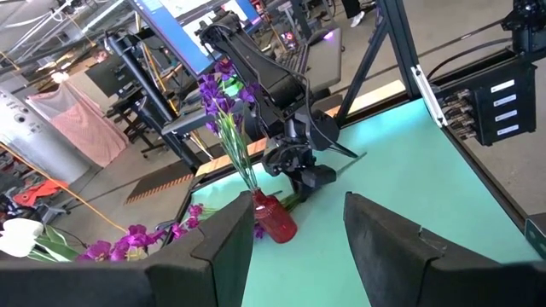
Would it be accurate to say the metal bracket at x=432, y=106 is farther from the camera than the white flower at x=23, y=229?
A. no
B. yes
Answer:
B.
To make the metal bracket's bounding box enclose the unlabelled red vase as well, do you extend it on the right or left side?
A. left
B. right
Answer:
A.
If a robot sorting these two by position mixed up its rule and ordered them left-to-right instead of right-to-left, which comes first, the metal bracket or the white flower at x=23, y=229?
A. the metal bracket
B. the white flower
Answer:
B.
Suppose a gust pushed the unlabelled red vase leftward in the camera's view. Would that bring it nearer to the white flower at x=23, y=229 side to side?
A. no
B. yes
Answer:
B.
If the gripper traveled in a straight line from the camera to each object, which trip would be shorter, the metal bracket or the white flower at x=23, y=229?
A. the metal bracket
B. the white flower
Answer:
B.
